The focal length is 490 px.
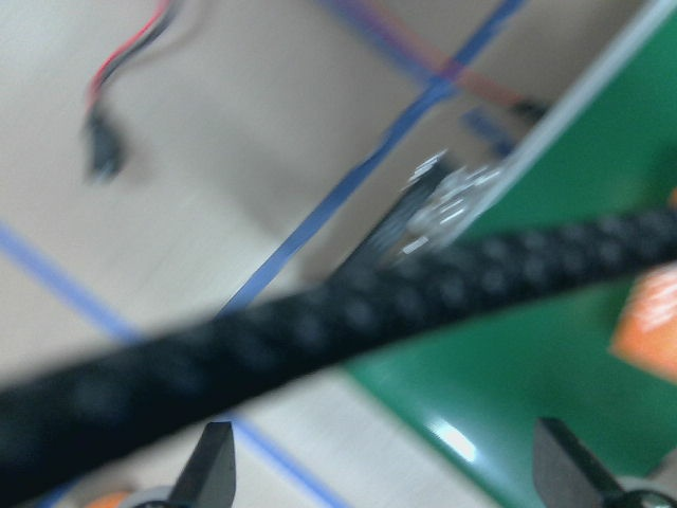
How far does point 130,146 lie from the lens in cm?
28.1

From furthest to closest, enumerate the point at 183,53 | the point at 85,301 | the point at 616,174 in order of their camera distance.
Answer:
the point at 85,301 → the point at 183,53 → the point at 616,174

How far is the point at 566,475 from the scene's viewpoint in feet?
0.40

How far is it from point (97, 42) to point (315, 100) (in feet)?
0.41

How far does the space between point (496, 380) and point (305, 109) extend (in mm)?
177

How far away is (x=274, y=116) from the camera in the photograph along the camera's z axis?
0.28 meters

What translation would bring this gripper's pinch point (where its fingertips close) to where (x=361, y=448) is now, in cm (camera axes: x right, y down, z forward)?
(0.0, 6.5, 15.2)

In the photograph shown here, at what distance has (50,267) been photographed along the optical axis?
29.2cm

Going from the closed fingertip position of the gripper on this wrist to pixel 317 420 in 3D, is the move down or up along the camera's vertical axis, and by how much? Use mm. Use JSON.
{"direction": "down", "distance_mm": 46}

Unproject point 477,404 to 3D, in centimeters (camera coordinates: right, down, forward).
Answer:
(6.5, 7.1, 23.4)

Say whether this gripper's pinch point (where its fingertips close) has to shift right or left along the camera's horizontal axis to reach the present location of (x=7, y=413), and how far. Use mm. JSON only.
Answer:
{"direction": "left", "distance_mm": 126}

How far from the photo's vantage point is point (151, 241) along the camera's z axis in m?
0.29

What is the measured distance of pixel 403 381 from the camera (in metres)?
0.23

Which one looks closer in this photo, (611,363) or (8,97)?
(611,363)

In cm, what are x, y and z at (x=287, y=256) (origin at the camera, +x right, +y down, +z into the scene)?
(-3.2, 0.0, 29.2)

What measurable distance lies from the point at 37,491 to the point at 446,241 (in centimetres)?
18.3

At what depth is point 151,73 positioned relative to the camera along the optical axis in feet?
0.90

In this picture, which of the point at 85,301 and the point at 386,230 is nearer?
the point at 386,230

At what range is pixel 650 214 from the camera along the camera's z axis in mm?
220

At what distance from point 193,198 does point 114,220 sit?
4.8cm

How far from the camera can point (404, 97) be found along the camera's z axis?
27.9 centimetres

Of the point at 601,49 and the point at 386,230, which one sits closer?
the point at 386,230

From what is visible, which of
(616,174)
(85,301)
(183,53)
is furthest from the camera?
(85,301)

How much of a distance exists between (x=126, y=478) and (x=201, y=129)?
0.23m

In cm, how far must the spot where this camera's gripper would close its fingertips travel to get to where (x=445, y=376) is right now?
8.1

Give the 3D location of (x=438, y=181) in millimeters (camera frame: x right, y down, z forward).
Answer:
(49, -37, 246)

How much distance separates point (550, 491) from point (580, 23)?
25.2 cm
